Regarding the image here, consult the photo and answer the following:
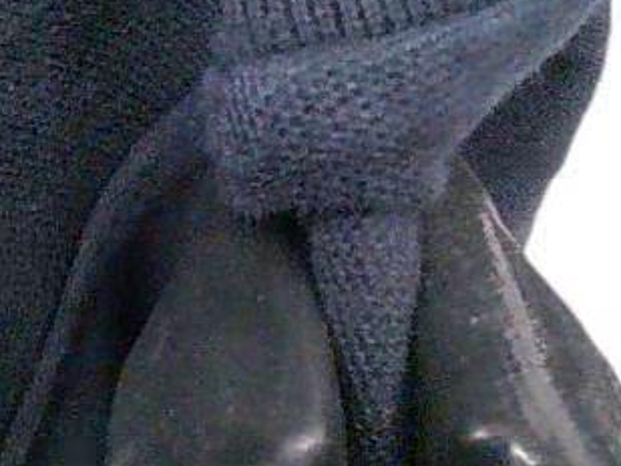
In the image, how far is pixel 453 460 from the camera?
0.191 ft

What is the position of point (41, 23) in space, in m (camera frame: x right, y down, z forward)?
(-0.026, -0.021, 0.076)

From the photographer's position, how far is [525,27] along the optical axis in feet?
0.21

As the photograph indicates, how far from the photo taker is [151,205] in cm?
8.9

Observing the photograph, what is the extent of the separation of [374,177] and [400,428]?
0.061ft

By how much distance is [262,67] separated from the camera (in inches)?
2.41

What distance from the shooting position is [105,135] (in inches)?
3.53

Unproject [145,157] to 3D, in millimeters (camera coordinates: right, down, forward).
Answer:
(-18, -8, 89)

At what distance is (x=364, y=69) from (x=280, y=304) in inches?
0.72

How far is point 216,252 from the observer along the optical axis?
0.06 metres

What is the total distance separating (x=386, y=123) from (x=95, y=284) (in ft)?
0.16

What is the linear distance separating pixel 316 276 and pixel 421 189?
0.035 ft

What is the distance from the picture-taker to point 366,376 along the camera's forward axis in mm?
62

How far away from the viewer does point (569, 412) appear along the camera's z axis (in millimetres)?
59

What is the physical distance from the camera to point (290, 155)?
6.1 cm

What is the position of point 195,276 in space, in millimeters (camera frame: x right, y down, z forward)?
(-9, 3, 63)
